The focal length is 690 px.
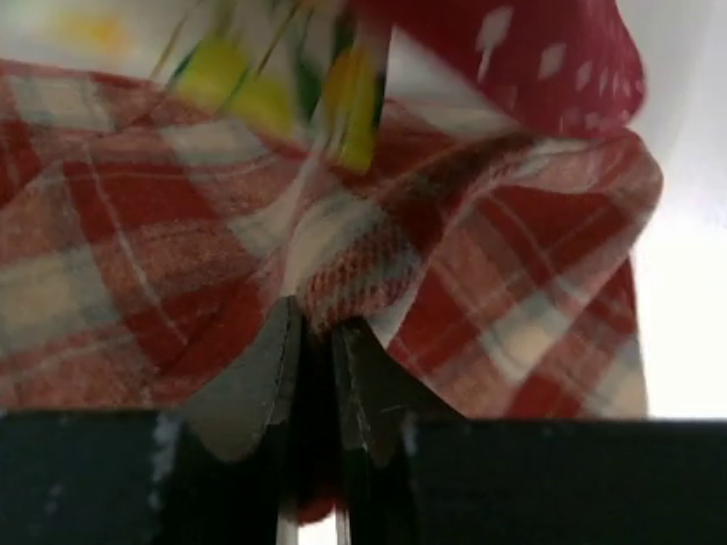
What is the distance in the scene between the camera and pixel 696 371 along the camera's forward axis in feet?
1.18

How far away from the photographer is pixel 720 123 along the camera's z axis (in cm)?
33.2

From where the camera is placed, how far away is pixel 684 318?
35.6cm

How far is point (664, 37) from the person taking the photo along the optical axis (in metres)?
0.33

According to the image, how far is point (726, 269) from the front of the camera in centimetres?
34.5

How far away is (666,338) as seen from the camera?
36.0cm

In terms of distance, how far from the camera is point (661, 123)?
0.34 meters
